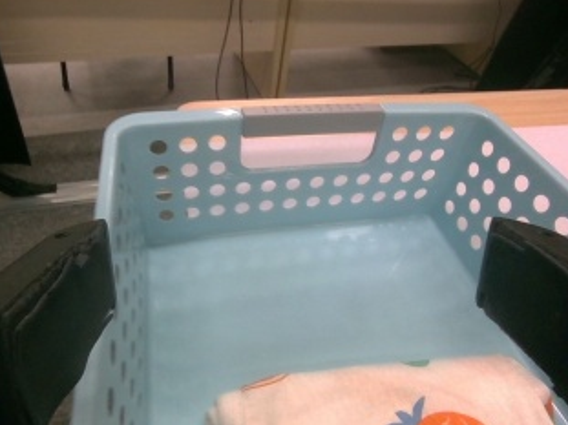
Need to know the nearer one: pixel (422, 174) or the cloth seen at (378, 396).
Looks like the cloth seen at (378, 396).
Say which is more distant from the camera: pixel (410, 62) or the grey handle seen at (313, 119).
My answer is pixel (410, 62).
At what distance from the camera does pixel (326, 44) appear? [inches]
About 58.8 in from the camera.
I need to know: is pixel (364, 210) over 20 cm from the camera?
yes
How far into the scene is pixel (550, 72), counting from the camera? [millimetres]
About 1408 mm from the camera.
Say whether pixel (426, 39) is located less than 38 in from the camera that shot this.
no
